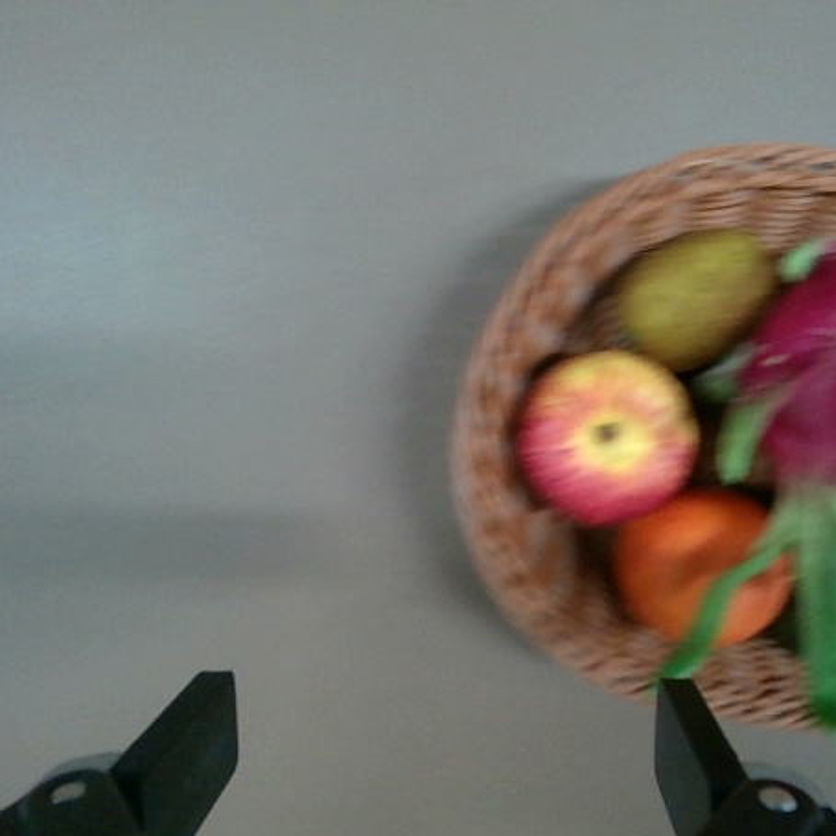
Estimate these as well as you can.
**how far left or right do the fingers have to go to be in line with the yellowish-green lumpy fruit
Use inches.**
3.6 to the right

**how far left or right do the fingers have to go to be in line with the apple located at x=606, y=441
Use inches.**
2.2 to the right

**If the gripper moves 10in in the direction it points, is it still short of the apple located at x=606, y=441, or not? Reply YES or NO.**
NO.

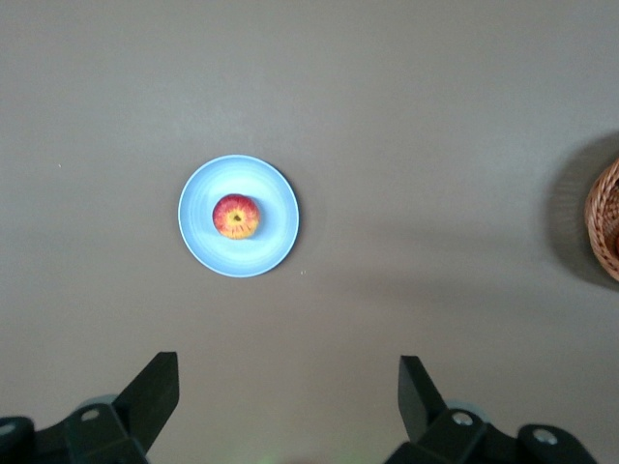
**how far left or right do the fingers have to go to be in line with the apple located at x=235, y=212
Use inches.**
4.1 to the left

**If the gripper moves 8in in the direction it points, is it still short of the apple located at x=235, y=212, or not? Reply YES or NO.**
YES.

